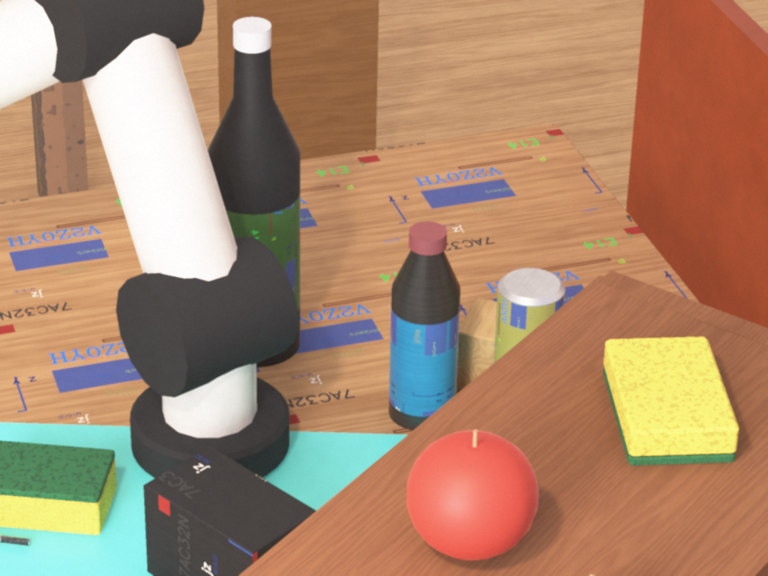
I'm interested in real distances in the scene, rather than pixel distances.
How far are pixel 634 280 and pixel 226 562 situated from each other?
0.364m

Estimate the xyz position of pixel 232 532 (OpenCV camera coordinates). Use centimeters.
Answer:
(-10.7, 17.3, 163.6)

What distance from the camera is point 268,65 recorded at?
1838mm

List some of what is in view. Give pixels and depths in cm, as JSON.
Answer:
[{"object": "box", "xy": [214, 517], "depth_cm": 165.0}, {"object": "sponge", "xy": [670, 401], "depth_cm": 135.8}]

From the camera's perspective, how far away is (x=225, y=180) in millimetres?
1866

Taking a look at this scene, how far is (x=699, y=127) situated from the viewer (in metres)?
2.223

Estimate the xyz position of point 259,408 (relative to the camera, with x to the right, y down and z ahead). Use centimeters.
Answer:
(-9.9, 9.6, 184.5)

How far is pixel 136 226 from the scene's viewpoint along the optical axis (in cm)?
175.7

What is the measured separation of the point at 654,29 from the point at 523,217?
0.260m

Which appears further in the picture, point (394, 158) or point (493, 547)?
point (394, 158)

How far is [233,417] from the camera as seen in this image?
1.808m

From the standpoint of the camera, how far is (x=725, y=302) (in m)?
2.227

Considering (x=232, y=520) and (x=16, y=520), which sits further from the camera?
(x=16, y=520)

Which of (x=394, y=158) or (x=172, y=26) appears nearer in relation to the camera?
(x=172, y=26)

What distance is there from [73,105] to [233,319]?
176.8cm

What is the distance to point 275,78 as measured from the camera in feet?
11.172

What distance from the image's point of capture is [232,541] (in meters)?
1.629

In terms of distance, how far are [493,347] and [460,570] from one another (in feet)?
2.124
